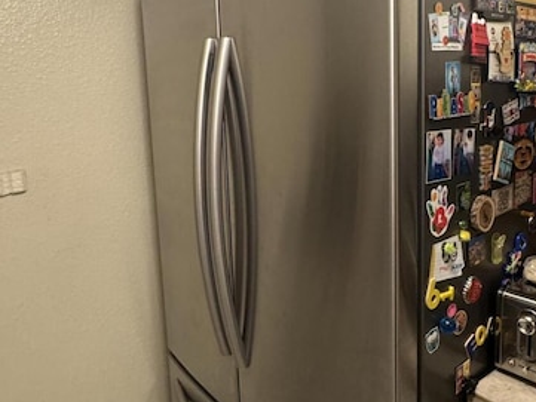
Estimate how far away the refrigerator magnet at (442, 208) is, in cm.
93.1
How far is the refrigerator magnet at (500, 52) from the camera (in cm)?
102.0
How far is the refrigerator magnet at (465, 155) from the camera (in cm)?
96.2
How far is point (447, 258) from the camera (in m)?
0.960
